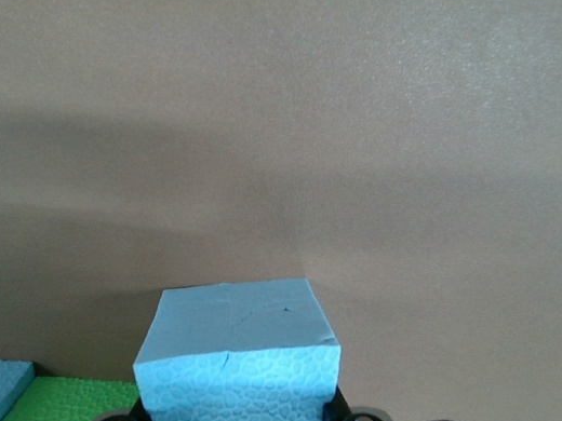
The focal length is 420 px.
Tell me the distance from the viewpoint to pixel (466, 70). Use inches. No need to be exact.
6 inches

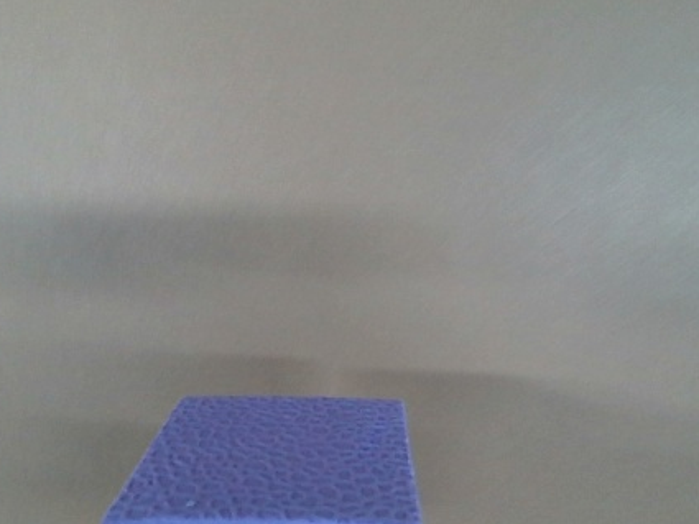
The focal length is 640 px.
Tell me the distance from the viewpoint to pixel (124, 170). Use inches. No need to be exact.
10 inches

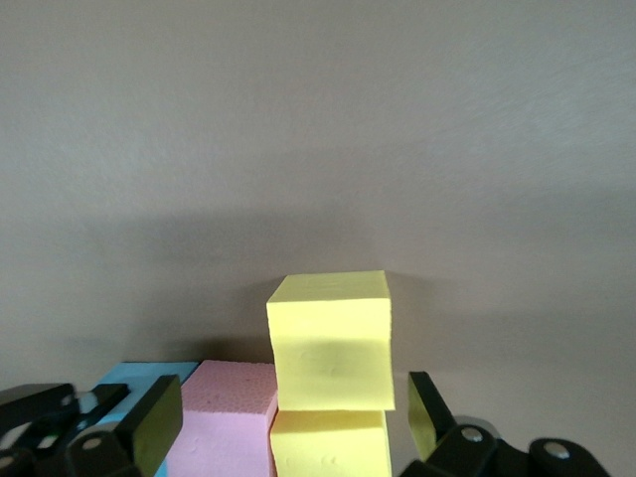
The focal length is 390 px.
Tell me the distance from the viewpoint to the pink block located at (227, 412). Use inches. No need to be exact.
8 inches

